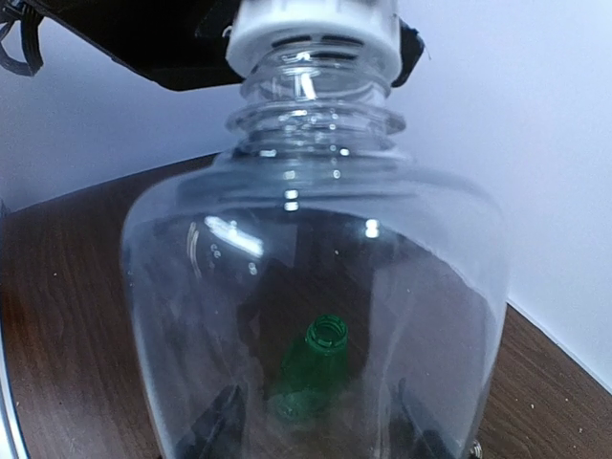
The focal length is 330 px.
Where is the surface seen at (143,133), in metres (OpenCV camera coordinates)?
(-0.348, -0.197, 0.597)

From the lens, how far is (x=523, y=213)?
0.471 metres

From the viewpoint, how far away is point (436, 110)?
0.539m

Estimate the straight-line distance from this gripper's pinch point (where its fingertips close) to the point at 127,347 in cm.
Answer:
33.1

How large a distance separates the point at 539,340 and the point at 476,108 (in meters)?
0.417

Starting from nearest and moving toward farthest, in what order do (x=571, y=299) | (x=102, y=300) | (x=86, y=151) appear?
(x=102, y=300) < (x=571, y=299) < (x=86, y=151)

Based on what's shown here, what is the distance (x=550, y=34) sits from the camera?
0.340 meters

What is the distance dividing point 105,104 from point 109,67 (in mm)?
73

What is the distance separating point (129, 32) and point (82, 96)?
0.565 meters

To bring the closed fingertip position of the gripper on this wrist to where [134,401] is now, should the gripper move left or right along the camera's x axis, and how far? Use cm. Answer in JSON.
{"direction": "left", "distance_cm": 19.1}

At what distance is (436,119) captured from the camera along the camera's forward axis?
545 mm

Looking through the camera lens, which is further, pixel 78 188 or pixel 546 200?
pixel 78 188

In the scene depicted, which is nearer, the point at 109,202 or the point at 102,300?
the point at 102,300

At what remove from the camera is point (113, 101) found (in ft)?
1.667

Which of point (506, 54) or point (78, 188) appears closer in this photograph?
point (506, 54)

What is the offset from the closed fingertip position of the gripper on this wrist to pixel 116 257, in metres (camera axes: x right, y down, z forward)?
(-0.292, -0.010, 0.332)

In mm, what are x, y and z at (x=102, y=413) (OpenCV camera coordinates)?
(-221, 197, 256)

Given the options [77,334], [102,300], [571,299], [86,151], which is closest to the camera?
[77,334]

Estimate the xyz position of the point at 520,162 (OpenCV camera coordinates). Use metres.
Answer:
(0.347, -0.108, 0.451)

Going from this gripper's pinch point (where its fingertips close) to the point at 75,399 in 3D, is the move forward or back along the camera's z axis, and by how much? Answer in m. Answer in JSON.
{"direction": "forward", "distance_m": 0.163}

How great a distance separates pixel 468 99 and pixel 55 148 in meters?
0.759

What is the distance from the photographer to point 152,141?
62.0 cm

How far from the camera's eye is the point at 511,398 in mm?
352

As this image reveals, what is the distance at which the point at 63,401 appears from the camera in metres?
0.249

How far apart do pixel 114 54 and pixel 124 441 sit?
0.343 meters

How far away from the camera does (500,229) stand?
0.508m

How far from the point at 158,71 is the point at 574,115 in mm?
541
